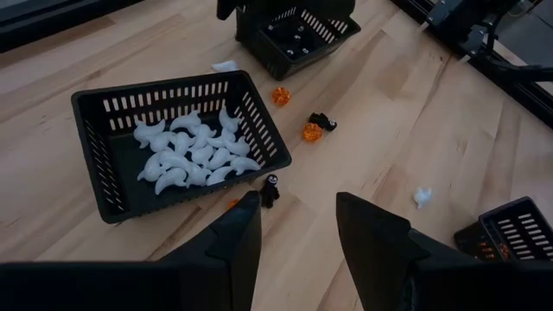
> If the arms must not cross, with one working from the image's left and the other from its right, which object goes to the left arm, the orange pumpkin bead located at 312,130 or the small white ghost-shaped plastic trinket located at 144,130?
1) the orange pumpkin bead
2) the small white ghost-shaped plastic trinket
2
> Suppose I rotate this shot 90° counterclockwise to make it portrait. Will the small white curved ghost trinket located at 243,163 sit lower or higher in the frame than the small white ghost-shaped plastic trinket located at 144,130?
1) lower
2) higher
2
